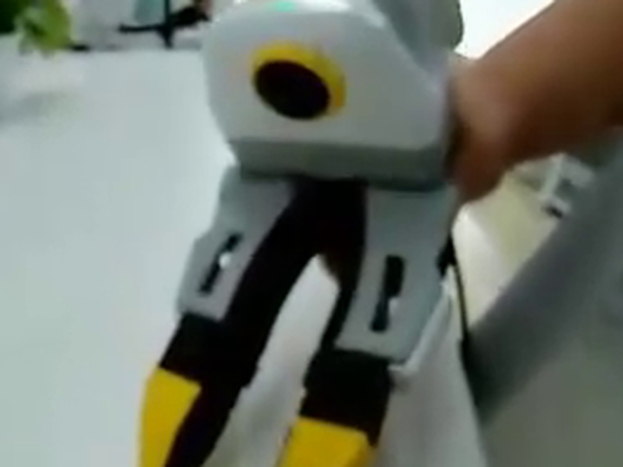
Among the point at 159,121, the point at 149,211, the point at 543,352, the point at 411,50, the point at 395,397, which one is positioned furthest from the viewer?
the point at 159,121

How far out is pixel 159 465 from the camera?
0.138 meters

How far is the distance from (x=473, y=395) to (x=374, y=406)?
0.159m

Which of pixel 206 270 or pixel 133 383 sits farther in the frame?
pixel 133 383

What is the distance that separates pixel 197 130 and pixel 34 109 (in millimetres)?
297

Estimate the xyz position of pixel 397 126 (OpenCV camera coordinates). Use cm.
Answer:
(2.6, -3.1, 14.3)

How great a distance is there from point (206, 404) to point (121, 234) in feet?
0.655

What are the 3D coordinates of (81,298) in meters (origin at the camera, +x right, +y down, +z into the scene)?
(-0.121, 0.032, 0.244)

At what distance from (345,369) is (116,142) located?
0.459 metres

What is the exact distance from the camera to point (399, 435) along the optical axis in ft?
0.652

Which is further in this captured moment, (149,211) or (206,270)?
(149,211)

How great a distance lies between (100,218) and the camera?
1.103 feet

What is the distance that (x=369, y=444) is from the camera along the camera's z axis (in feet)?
0.421

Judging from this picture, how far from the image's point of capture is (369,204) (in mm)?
164

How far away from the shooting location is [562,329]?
240 mm

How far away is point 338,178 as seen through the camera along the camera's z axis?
174 mm

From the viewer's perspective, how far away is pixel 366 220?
0.537 feet

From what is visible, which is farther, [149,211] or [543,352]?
[149,211]

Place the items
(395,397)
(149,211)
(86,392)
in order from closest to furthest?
(86,392)
(395,397)
(149,211)

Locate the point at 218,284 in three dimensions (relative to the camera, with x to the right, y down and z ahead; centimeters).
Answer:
(-3.1, 1.7, 16.5)

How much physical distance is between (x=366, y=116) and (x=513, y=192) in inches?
148.41

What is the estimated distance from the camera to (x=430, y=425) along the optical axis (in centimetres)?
20.7

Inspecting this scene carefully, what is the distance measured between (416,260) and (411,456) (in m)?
0.089
